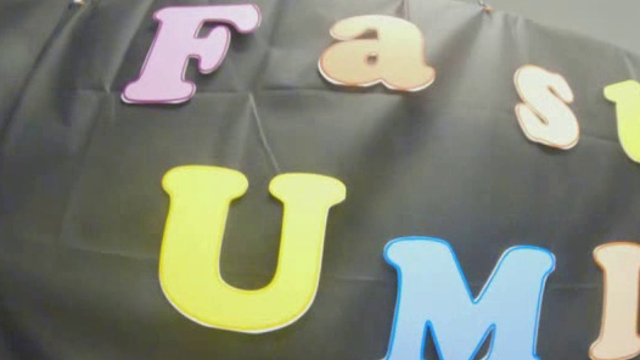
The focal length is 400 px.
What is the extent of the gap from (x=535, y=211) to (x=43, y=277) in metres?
1.04

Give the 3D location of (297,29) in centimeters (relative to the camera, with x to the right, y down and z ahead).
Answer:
(-5.6, -41.4, 87.9)

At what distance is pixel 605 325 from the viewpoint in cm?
62.3

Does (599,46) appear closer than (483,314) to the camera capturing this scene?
No

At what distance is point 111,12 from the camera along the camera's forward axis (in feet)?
3.01

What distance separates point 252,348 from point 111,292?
0.30 metres

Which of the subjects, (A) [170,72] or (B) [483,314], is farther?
(A) [170,72]

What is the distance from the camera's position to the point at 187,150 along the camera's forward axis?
766 millimetres

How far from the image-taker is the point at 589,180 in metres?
0.74

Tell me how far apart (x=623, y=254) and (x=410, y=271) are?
1.720ft

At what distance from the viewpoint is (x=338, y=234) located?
70.6cm

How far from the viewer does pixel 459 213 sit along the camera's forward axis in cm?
71.5

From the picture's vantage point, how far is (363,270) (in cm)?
68.0

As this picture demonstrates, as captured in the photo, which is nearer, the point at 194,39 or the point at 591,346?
the point at 591,346

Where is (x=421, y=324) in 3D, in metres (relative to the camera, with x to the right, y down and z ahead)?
(0.183, 0.291, 0.637)

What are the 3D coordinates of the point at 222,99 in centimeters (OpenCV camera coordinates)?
(-21.2, -20.4, 81.6)

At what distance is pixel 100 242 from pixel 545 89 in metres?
1.07

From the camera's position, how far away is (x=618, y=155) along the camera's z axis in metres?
0.77

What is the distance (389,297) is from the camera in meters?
0.66

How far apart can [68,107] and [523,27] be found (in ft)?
3.92

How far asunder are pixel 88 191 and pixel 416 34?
838 millimetres
